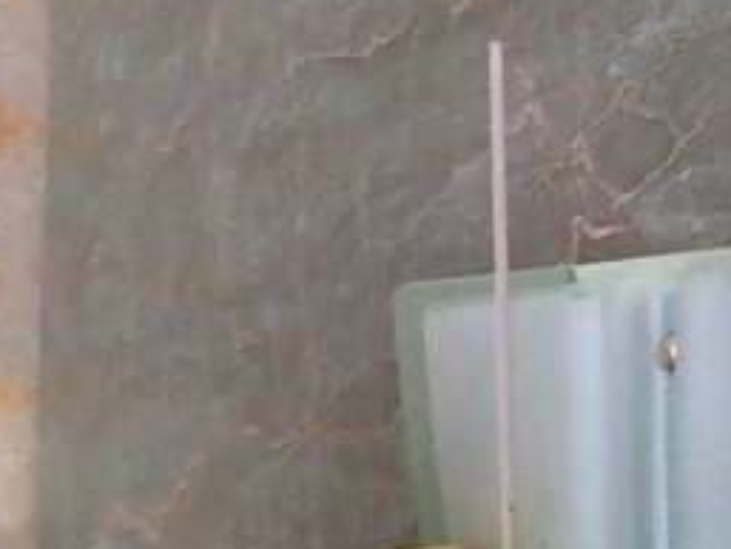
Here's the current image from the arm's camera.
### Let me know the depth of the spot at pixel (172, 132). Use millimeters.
419 millimeters, roughly.

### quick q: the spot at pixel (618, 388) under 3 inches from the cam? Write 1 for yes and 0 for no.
0

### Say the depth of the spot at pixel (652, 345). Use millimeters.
The camera is 174 millimeters from the spot at pixel (652, 345).

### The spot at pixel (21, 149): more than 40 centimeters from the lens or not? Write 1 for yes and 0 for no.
1

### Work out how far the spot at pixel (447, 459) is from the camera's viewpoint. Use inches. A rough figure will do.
That's 9 inches.

